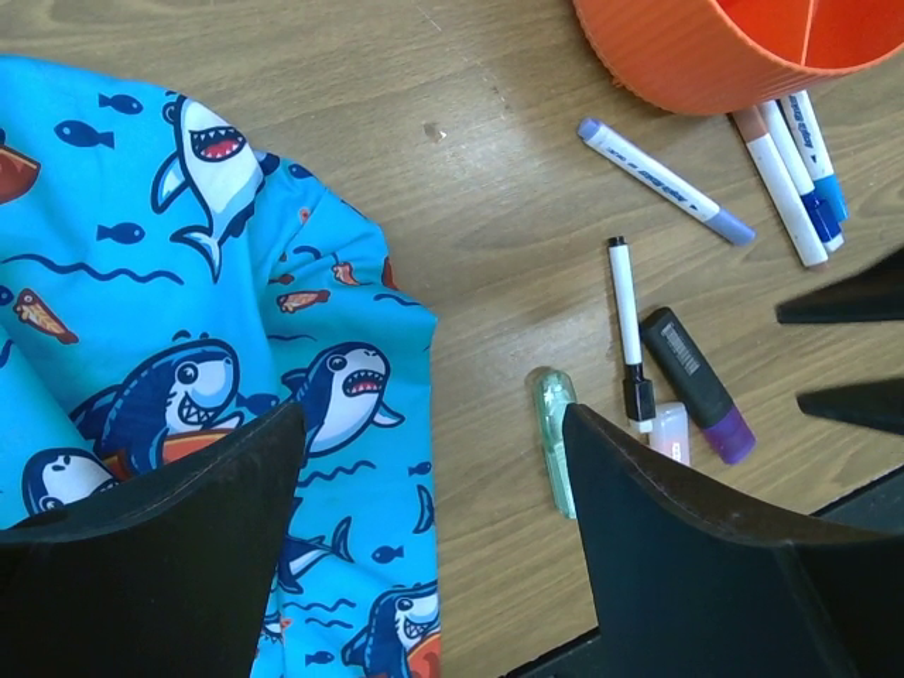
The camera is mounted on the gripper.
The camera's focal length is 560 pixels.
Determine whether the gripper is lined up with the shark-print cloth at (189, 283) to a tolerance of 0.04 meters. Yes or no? No.
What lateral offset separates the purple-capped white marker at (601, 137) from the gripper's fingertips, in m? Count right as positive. 0.081
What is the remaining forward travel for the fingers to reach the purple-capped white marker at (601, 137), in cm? 18.3
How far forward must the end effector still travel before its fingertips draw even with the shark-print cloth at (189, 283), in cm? 7.8
